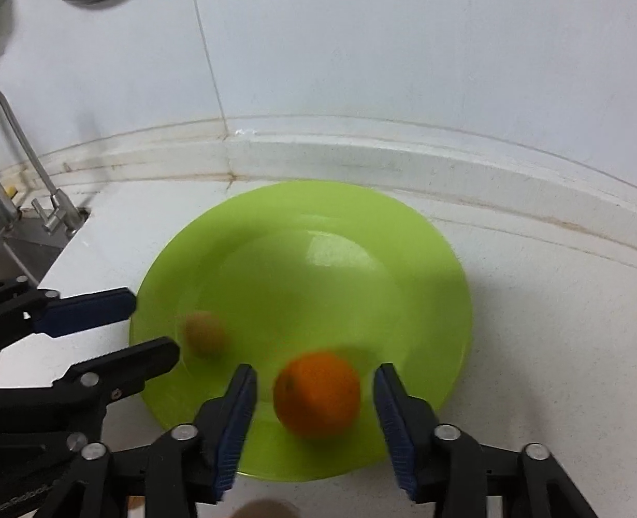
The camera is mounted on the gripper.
Question: need distance the surface at (372, 62) to the surface at (527, 462)
(in millimeters) Just the number.
Answer: 254

Question: need distance the surface at (559, 360) to the surface at (194, 297)
(in millimeters) Just the number.
Answer: 254

Question: need distance the surface at (69, 184) to the surface at (282, 324)
(in millimeters) Just the number.
Answer: 452

Question: I'd like the distance from the camera to the surface at (372, 62). (in millimeters) Just the number.
Answer: 210

Question: which of the surface at (244, 185) and the surface at (282, 324) does the camera see from farther away
Answer: surface at (244, 185)

